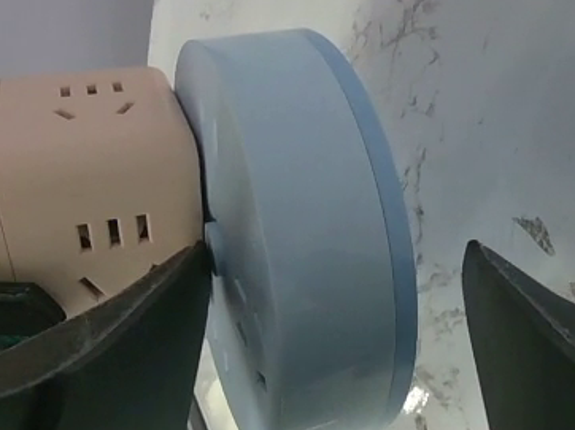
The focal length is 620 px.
Give the depth of the point at (456, 251) relative to the camera. Give it in millimeters.
189
Does the blue disc seen at (297, 222) lie beyond 70 millimeters of the camera? Write 1 for yes and 0 for no.
1
whats closer to the camera the cube seen at (43, 191) or the point at (347, 302)
point at (347, 302)
Could you work out the distance between the blue disc seen at (297, 222) and the cube seen at (43, 191)? Give it in millimeters.
60
